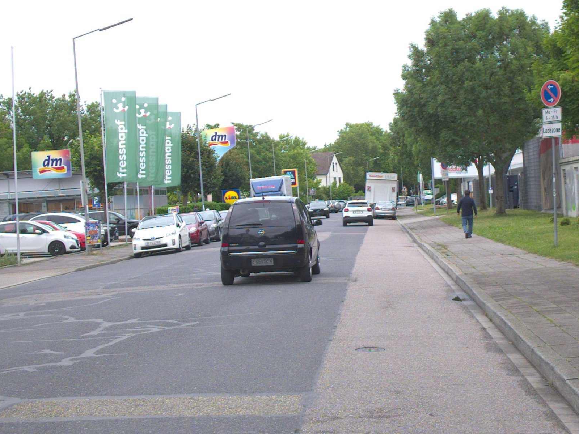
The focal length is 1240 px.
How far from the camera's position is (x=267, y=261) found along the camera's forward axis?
22.0 meters

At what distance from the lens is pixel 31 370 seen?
11.6m

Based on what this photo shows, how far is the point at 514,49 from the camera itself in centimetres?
5849

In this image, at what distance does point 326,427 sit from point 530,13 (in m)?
55.1

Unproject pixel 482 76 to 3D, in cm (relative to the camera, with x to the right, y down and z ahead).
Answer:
(916, -661, 5877)

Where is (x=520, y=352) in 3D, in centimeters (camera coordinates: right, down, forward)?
(233, 136, 1250)

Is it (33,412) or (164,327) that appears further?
(164,327)

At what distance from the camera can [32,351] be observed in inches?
527

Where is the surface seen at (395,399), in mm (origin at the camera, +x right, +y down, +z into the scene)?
(804, 1369, 9365)

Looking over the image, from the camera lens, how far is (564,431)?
8289 mm

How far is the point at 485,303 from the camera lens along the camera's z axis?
18046 mm

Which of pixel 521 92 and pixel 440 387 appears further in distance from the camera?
pixel 521 92

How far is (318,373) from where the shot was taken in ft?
35.5

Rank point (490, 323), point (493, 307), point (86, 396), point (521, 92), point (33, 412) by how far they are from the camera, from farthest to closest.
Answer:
point (521, 92), point (493, 307), point (490, 323), point (86, 396), point (33, 412)

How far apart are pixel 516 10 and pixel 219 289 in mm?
43906

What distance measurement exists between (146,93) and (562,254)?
103ft

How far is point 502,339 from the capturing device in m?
13.7

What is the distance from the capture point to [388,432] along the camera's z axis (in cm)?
802

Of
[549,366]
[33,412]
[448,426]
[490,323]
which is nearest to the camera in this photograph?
[448,426]

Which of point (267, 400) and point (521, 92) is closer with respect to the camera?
point (267, 400)

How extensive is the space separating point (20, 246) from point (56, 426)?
4126 centimetres

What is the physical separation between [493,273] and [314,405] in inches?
555

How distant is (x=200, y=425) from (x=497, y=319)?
807 cm
